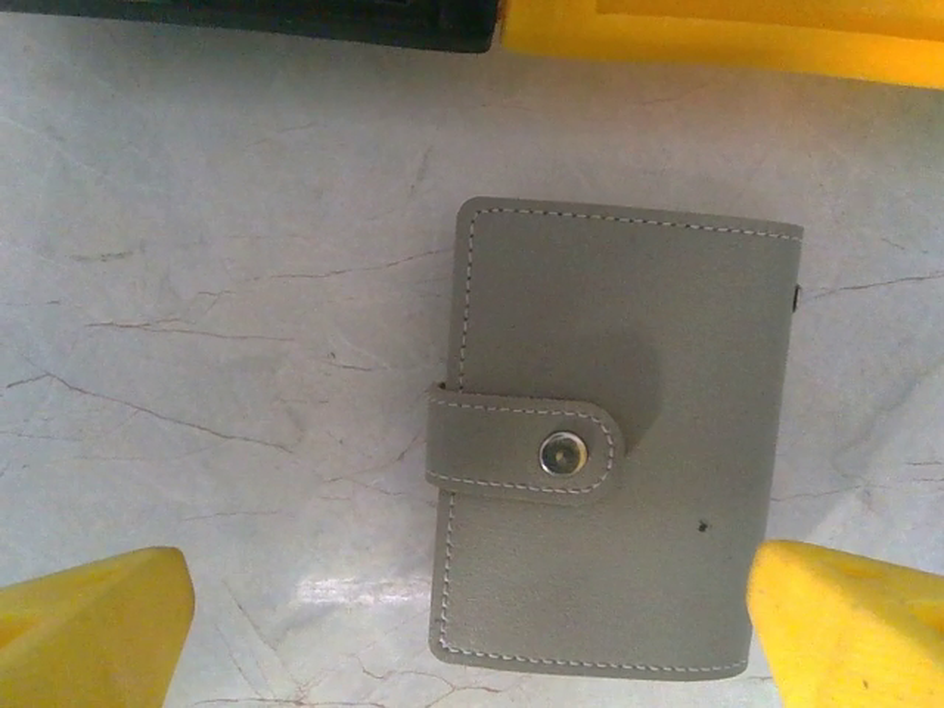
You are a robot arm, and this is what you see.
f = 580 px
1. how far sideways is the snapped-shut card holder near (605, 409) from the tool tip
Right 29 mm.
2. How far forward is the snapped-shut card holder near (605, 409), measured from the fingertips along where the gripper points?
38 mm.
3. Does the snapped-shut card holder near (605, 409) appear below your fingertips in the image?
No.
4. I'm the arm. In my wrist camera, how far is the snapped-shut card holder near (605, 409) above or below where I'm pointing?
Up 8 mm.
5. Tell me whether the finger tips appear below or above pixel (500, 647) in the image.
Above.
